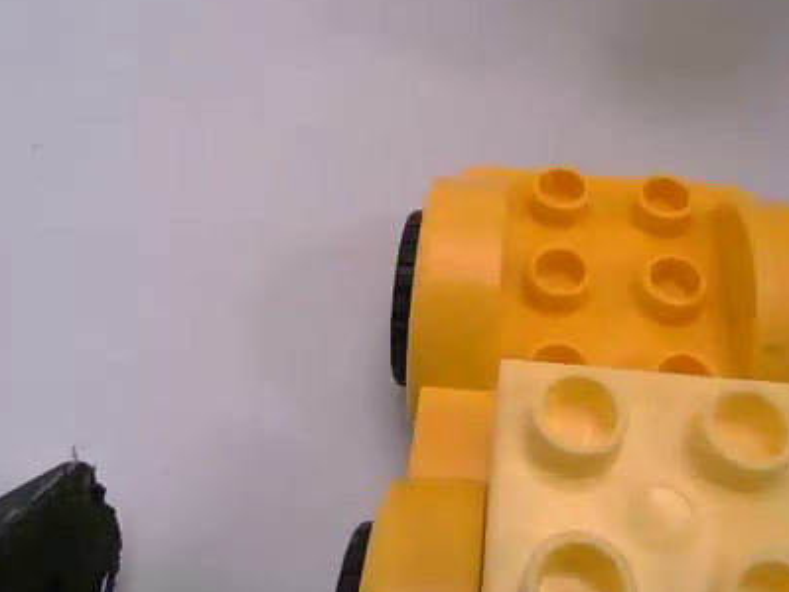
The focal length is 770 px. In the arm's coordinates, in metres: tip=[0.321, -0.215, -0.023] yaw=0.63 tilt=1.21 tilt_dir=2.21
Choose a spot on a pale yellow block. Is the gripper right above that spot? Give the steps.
Pale yellow block: at (661, 519)
Going straight down, the gripper lands at: (474, 509)
Error right in the image ≈ 0.018 m
Error up in the image ≈ -0.011 m
Image right, in the arm's axes = (cos(yaw), sin(yaw)) = (cos(0.63), sin(0.63)) = (0.808, 0.589)
Image up, in the arm's axes = (-sin(yaw), cos(yaw)) = (-0.589, 0.808)
Move = error right * image right + error up * image up = 0.018 * (0.808, 0.589) + (-0.011) * (-0.589, 0.808) = (0.021, 0.002) m
Target = tip + move = (0.321, -0.215) + (0.021, 0.002) = (0.342, -0.213) m
Distance to move = sqrt(0.021^2 + 0.002^2) = 0.021 m
Lined up (within 0.02 m)? 0.021 >= 0.02, so no
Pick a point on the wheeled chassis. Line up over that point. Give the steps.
Wheeled chassis: at (612, 273)
Going straight down, the gripper lands at: (474, 509)
Error right in the image ≈ 0.020 m
Error up in the image ≈ 0.031 m
Image right, in the arm's axes = (cos(yaw), sin(yaw)) = (cos(0.63), sin(0.63)) = (0.808, 0.589)
Image up, in the arm's axes = (-sin(yaw), cos(yaw)) = (-0.589, 0.808)
Move = error right * image right + error up * image up = 0.020 * (0.808, 0.589) + 0.031 * (-0.589, 0.808) = (-0.002, 0.037) m
Target = tip + move = (0.321, -0.215) + (-0.002, 0.037) = (0.319, -0.178) m
Distance to move = sqrt((-0.002)^2 + 0.037^2) = 0.037 m
Lined up before moving (within 0.02 m)? 0.037 >= 0.02, so no
